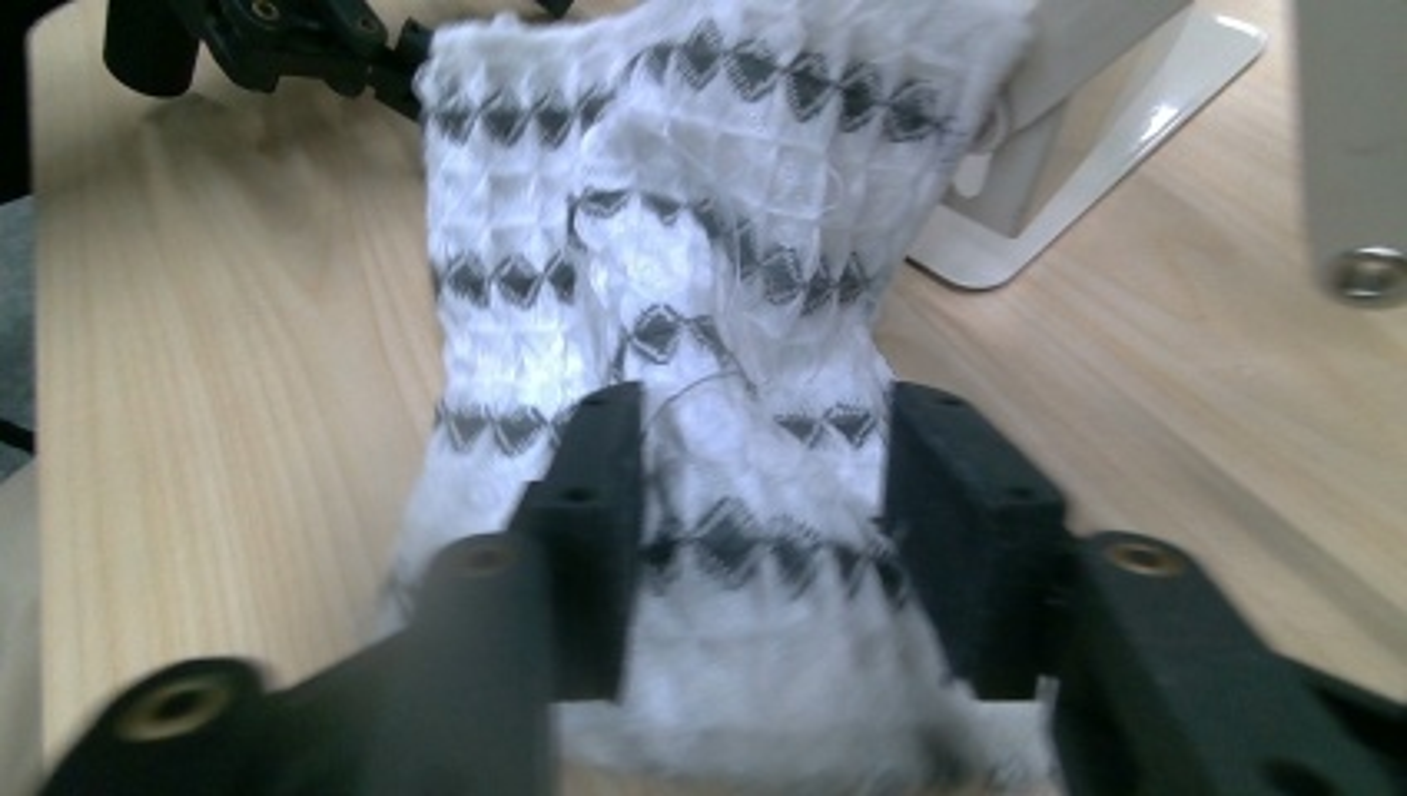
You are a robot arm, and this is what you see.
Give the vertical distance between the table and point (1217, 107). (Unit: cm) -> 0.0
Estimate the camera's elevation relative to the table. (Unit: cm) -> 13.1
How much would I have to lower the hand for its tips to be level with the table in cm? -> 3.4
